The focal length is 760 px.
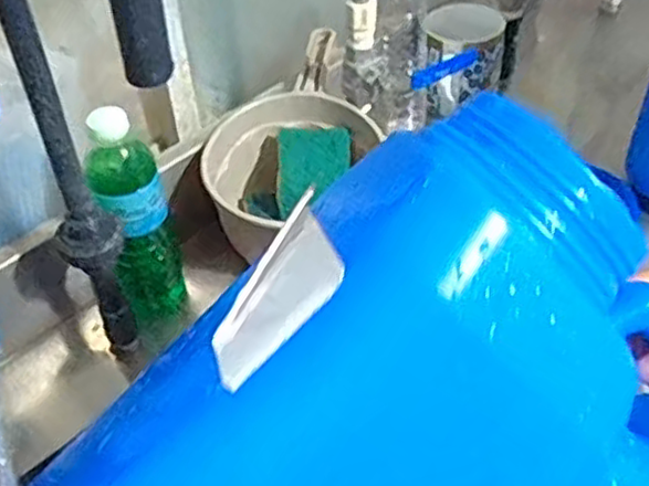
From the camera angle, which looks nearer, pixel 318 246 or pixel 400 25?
pixel 318 246

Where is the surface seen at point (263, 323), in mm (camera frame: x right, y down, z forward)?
(-27, 36, 341)

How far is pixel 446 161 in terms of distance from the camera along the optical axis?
0.34 metres

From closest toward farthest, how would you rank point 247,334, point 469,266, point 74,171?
1. point 469,266
2. point 247,334
3. point 74,171

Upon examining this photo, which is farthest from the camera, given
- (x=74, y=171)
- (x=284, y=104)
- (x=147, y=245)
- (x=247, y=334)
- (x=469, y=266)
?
(x=284, y=104)

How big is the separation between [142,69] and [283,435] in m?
0.16

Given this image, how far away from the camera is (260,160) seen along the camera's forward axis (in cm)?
76.9

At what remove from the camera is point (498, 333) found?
309mm

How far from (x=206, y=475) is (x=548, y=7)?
0.98 m

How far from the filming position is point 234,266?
0.75 m

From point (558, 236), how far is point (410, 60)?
1.839 feet

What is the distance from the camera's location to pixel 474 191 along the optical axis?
1.053 ft

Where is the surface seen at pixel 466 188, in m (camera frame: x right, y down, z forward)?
(0.058, -0.022, 0.322)

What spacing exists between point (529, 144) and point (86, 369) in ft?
1.75

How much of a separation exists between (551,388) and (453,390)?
0.139ft

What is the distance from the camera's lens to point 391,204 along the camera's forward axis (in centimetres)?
33.0

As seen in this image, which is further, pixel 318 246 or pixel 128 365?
pixel 128 365

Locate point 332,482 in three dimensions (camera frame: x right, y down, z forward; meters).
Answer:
(0.003, 0.103, 0.324)

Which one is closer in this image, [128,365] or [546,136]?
[546,136]

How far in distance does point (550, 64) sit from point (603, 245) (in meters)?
0.93

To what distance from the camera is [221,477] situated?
32.6 centimetres

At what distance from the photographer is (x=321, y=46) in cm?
82.8

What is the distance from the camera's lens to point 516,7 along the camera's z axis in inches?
34.63
